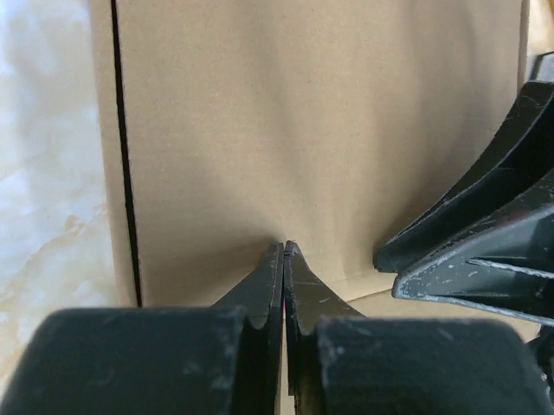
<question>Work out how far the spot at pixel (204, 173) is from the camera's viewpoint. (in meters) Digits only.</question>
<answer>0.138</answer>
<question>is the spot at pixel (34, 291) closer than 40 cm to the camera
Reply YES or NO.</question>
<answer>YES</answer>
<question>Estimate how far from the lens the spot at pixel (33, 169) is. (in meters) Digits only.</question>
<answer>0.150</answer>
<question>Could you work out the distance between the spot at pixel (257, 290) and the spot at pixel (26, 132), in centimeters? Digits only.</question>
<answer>13.2</answer>
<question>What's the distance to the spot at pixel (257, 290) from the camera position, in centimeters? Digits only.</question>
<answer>9.1</answer>
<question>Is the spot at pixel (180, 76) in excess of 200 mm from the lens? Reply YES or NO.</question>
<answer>NO</answer>
